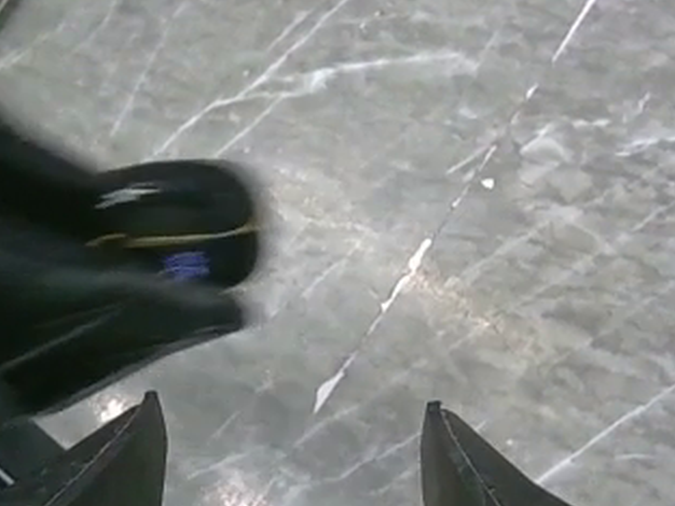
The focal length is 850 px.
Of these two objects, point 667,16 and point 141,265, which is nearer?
point 141,265

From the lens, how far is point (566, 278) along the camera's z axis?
43.2 cm

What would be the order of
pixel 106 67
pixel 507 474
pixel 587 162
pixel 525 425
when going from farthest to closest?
pixel 106 67 → pixel 587 162 → pixel 525 425 → pixel 507 474

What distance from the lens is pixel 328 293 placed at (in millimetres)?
464

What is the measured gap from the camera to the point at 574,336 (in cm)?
42.2

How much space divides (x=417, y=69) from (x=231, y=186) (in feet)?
0.846

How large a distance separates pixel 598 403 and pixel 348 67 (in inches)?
9.28

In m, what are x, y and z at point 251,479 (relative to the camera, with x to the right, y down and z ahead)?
(-0.046, 0.121, 0.445)

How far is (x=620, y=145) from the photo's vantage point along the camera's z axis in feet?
1.458

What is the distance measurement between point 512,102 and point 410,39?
0.072m

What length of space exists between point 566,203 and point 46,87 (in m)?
0.341

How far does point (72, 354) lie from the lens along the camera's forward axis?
253 mm

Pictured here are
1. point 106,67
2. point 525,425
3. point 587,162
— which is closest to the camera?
point 525,425

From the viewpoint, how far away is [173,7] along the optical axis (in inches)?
21.66

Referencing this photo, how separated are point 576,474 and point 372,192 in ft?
0.605

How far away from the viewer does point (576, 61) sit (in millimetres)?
464

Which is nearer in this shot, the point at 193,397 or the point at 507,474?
the point at 507,474

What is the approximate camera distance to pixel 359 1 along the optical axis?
51.3 centimetres

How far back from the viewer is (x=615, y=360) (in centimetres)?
41.3

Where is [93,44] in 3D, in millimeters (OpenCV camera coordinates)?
(-159, -135, 560)

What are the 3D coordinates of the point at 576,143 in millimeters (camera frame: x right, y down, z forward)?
(125, -57, 451)

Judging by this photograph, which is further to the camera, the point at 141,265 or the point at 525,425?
the point at 525,425
